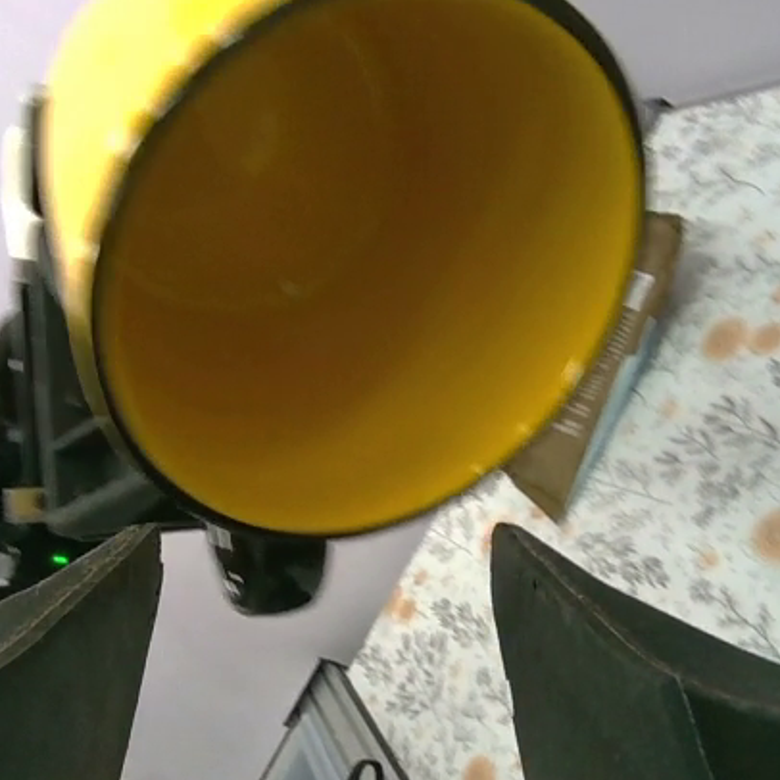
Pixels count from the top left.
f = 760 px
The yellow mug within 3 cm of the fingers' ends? no
